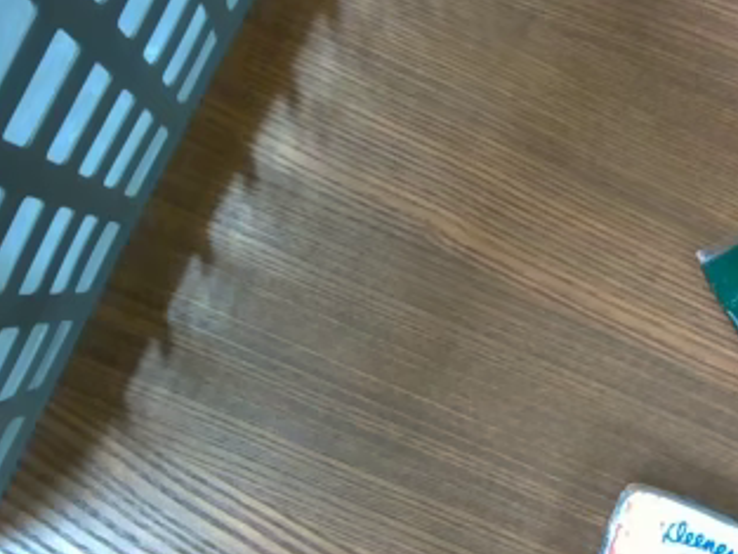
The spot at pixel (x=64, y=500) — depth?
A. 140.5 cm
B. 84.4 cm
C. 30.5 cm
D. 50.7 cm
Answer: C. 30.5 cm
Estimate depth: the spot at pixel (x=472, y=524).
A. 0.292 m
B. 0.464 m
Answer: A. 0.292 m
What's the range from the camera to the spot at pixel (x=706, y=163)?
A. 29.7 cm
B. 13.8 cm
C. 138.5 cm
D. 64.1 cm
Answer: A. 29.7 cm
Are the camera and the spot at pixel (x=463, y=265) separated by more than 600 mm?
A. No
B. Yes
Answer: A. No
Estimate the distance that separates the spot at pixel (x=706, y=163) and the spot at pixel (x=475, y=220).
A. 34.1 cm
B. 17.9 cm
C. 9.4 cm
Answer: C. 9.4 cm
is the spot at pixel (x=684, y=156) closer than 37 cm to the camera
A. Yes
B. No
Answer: A. Yes
